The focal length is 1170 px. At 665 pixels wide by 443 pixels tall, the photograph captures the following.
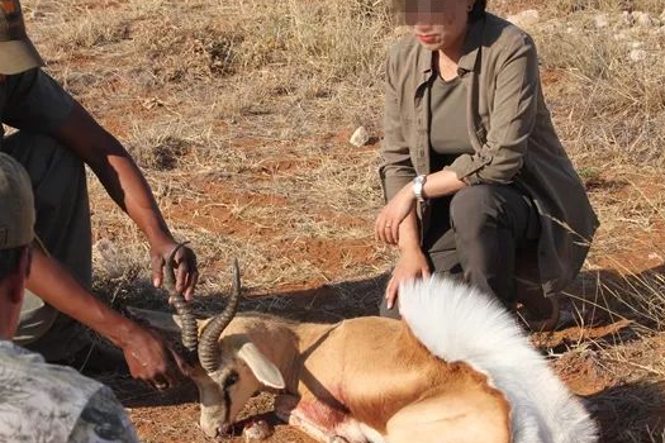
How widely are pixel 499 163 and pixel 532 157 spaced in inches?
11.9

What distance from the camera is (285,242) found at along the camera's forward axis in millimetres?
6228

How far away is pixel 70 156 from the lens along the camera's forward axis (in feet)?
15.9

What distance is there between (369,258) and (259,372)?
4.85ft

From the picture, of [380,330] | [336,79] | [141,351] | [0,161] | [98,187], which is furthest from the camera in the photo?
[336,79]

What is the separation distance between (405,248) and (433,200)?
11.8 inches

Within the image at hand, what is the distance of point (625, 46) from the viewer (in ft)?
26.7

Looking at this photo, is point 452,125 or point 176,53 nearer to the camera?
point 452,125

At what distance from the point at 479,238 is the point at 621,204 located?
6.80ft

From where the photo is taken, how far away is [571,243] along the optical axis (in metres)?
4.87

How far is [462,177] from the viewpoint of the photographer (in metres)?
4.52

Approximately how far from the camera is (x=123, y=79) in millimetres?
8669

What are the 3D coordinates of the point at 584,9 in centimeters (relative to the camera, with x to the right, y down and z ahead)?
(201, -169, 929)

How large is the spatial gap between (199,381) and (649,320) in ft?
6.45

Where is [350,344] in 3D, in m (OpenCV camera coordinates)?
(0.07, 0.50, 4.69)

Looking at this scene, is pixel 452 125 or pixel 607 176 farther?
pixel 607 176

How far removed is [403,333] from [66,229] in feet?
4.82

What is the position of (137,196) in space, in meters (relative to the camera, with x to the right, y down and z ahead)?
(-0.80, -0.10, 4.79)

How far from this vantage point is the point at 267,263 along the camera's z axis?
19.7 feet

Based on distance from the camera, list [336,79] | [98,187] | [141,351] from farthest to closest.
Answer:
1. [336,79]
2. [98,187]
3. [141,351]

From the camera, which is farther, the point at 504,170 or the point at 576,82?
the point at 576,82

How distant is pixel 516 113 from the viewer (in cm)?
444

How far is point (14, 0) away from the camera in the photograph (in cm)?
419
